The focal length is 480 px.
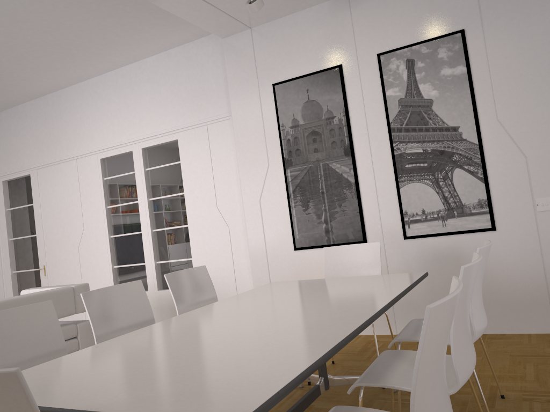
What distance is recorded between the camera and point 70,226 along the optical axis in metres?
6.80

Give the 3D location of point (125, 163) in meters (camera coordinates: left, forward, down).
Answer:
(2.00, 6.35, -0.43)

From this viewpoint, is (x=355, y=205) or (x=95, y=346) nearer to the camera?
(x=95, y=346)

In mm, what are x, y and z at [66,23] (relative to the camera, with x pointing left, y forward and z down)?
(2146, 4910, -1777)

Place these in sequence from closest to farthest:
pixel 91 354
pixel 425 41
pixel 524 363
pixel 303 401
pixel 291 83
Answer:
1. pixel 91 354
2. pixel 303 401
3. pixel 524 363
4. pixel 425 41
5. pixel 291 83

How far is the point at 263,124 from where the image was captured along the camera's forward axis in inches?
202

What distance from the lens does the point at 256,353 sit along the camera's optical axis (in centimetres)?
170

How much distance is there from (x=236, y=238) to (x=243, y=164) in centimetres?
87

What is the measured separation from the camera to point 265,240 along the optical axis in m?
5.13

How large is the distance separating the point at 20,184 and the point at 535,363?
782 centimetres

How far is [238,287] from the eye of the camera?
548cm

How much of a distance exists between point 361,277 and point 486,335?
1506mm

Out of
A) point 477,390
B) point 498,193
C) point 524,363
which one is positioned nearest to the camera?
point 477,390

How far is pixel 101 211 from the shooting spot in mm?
6502

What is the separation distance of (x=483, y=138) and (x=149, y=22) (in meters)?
3.58

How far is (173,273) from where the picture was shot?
3.43 metres

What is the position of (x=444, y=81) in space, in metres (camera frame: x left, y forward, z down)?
(-1.51, 4.24, -1.02)

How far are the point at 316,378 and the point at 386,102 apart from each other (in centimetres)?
263

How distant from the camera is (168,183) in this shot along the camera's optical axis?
601 cm

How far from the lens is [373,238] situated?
15.0ft

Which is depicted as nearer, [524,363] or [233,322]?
[233,322]

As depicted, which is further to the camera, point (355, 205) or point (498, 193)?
point (355, 205)

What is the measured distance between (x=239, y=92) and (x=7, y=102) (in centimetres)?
405
